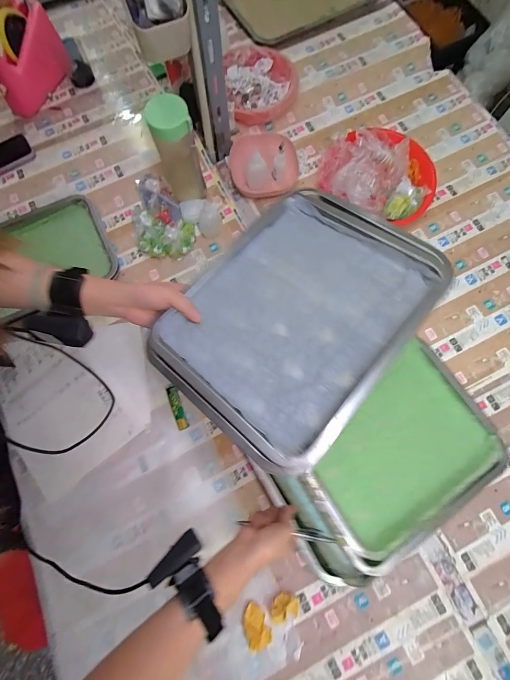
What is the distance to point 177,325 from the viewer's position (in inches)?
15.52

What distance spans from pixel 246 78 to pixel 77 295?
69.4cm

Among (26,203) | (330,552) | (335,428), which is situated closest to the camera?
(335,428)

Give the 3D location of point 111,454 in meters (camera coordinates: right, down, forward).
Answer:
(-0.258, 0.206, 0.521)

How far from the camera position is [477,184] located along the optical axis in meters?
0.667

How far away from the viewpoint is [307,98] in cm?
70.7

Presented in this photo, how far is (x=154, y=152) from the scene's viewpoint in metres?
0.676

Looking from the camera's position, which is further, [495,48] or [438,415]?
[495,48]

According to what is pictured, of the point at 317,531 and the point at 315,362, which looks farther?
the point at 317,531

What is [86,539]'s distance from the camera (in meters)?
0.490

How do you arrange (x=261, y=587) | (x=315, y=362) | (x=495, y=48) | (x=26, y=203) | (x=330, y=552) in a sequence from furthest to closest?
(x=495, y=48) > (x=26, y=203) > (x=261, y=587) > (x=330, y=552) > (x=315, y=362)

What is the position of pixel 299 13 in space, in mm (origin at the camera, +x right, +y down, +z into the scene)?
(126, -925, 863)

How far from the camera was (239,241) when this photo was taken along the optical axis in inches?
17.51

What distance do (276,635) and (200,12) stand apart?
951mm

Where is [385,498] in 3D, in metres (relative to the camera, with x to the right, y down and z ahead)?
(0.200, 0.244, 0.445)

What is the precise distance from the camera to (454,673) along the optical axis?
0.444 metres

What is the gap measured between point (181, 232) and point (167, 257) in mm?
59

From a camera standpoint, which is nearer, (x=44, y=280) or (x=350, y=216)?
(x=44, y=280)

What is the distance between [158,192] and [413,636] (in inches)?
35.46

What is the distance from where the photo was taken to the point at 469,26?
1657 mm

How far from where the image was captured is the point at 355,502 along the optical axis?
44.2 centimetres

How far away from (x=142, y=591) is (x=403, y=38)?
4.355 feet

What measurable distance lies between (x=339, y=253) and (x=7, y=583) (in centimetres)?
108.0
